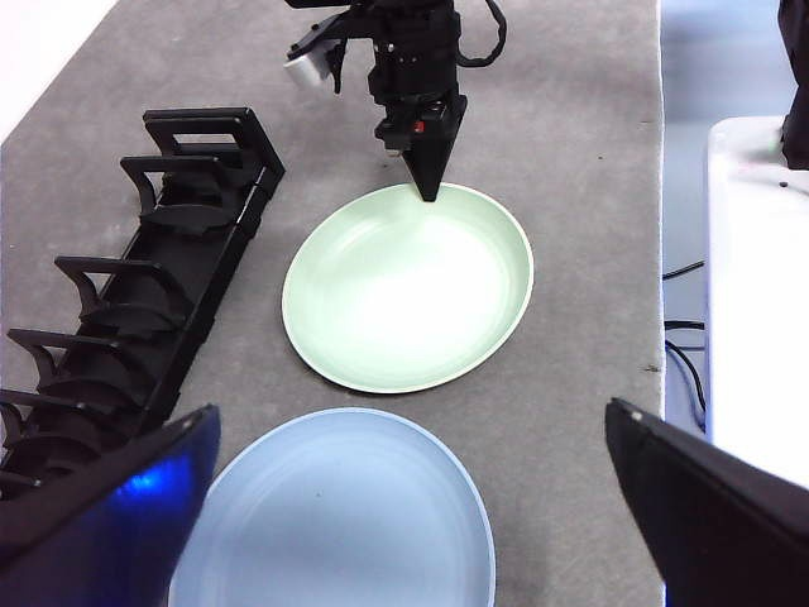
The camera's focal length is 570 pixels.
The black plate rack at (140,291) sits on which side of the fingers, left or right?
Left
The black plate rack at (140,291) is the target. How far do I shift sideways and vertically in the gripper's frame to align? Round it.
24 cm to the left and 9 cm down
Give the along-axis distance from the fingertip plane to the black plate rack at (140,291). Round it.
About 36 cm
